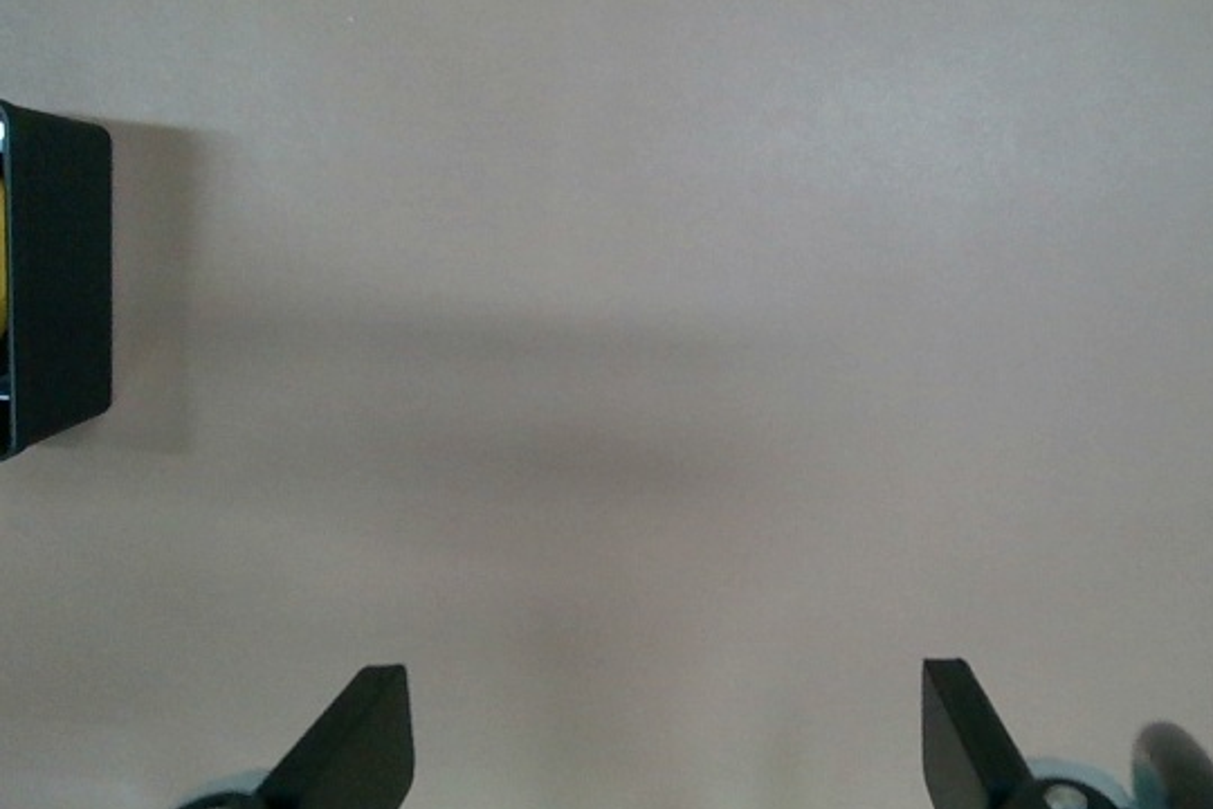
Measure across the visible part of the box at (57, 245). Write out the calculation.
Real size: about 22.4 cm
Opposite edges: (57, 115), (57, 432)
Apparent size = 432 - 115 = 317 px
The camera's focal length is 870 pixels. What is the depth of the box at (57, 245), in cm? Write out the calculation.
Depth = focal length * real size / apparent size = 870 * 22.4 / 317 = 61.5 cm
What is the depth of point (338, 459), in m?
0.684
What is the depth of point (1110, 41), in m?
0.600
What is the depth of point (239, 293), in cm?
66.5
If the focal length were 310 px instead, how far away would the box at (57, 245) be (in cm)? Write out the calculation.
Depth = focal length * real size / apparent size = 310 * 22.4 / 317 = 21.9 cm
